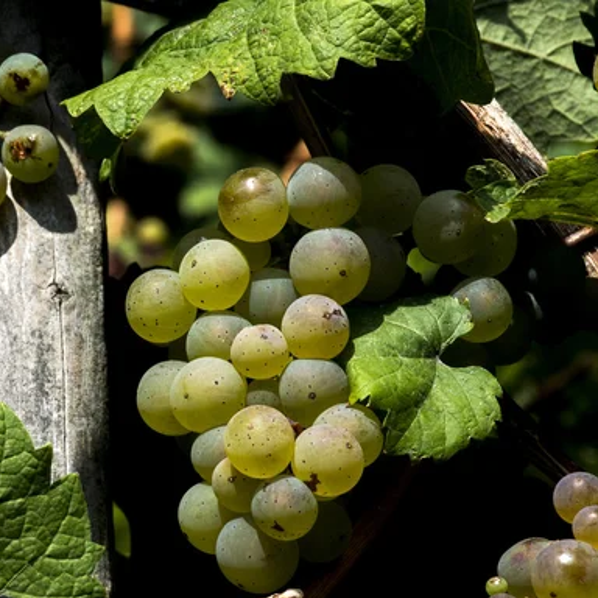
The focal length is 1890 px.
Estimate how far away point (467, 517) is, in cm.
35.7
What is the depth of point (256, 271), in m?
0.342
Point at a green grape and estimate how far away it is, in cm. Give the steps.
Position in the image: (254, 558)
Opposite edges: (218, 538), (291, 576)
Span in pixels = √((291 − 218)² + (576 − 538)²) = 82 px
Real span ≈ 1.4 cm
Depth = focal length × real span ÷ span in pixels = 1890 × 1.4 ÷ 82 = 32.3 cm
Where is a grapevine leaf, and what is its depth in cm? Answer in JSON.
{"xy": [3, 517], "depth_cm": 31.5}
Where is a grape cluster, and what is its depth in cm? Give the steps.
Position in the image: (291, 348)
Opposite edges: (201, 550), (376, 167)
Span in pixels = √((376 − 201)² + (550 − 167)²) = 421 px
Real span ≈ 7.4 cm
Depth = focal length × real span ÷ span in pixels = 1890 × 7.4 ÷ 421 = 33.2 cm
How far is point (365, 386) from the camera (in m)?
0.320
